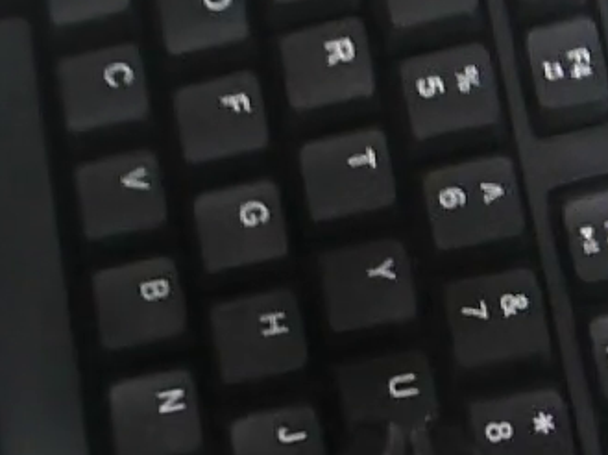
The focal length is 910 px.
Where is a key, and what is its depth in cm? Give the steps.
Pixel: (156, 407)
Opposite edges: (111, 429), (198, 412)
Span in the image = √((198 - 111)² + (429 - 412)²) = 89 px
Physical span ≈ 1.5 cm
Depth = focal length × physical span / span in the image = 910 × 1.5 / 89 = 15.3 cm
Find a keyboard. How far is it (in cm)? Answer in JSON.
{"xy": [261, 163], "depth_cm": 15.0}
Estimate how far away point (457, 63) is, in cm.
14.6
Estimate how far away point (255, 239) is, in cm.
14.7
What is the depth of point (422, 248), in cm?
14.5
